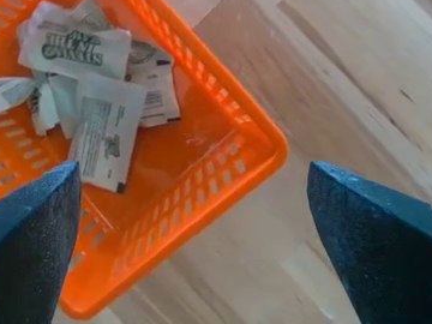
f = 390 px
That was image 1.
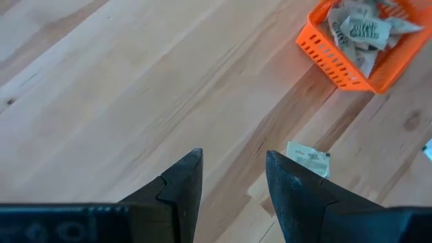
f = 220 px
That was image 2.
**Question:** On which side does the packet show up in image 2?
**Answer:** Right

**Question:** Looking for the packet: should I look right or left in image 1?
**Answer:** Left

